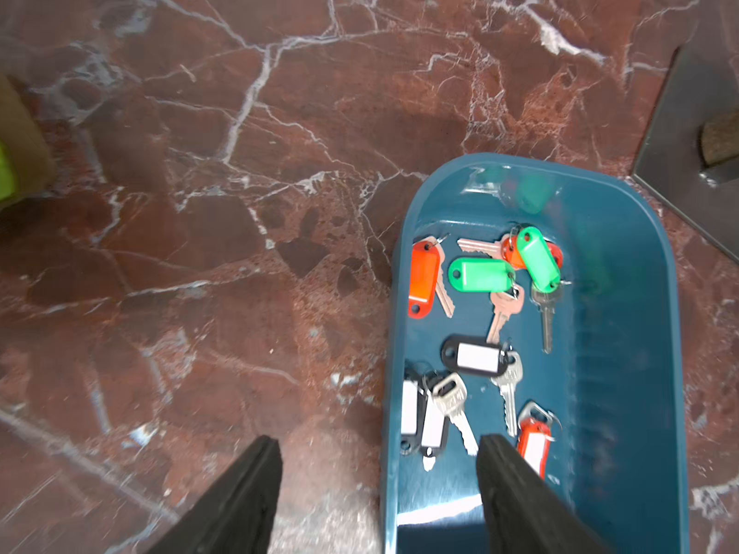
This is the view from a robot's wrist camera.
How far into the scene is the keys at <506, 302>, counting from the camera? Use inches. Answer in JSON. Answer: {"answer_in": 8.8}
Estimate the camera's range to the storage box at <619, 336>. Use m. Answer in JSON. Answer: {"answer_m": 0.203}
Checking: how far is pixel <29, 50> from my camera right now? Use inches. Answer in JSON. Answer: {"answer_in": 7.2}
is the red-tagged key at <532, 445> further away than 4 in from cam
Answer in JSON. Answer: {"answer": true}
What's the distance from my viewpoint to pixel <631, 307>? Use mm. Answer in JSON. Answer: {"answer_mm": 197}
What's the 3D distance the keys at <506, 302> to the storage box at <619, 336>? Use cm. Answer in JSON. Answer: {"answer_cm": 7.3}
